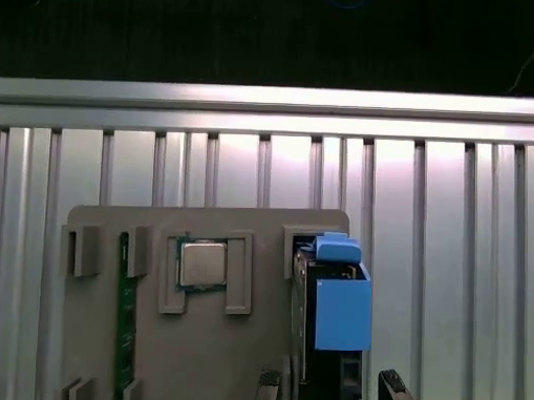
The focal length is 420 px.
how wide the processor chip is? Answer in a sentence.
My estimate is 3.0 centimetres.
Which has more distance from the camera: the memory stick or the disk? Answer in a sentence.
It's the memory stick.
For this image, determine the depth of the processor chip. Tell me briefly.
Approximately 29.0 centimetres.
